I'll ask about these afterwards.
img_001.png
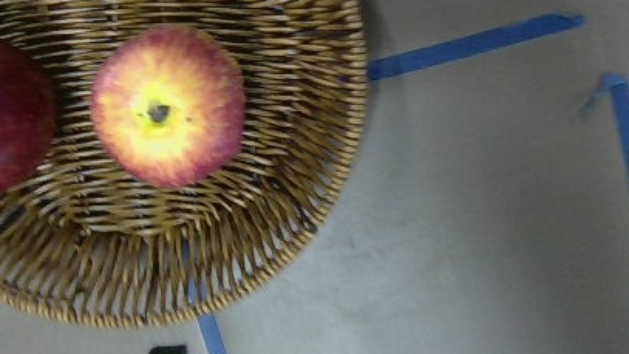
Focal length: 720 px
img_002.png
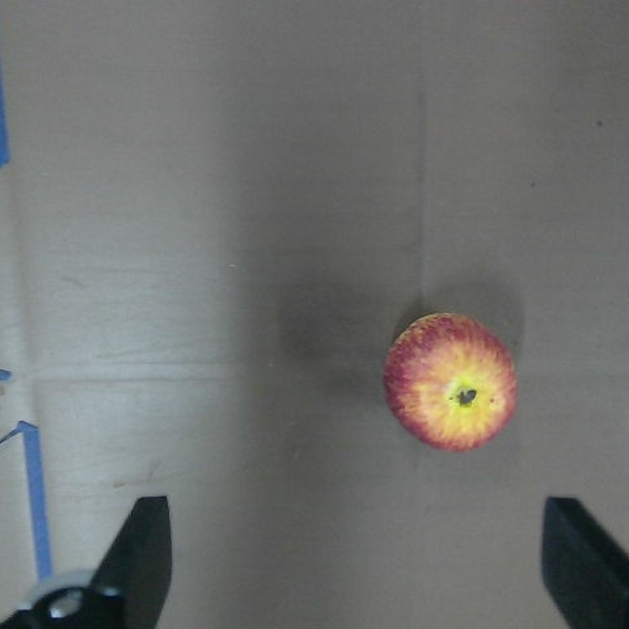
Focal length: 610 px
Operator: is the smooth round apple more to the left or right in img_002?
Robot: right
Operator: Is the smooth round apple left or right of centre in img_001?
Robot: left
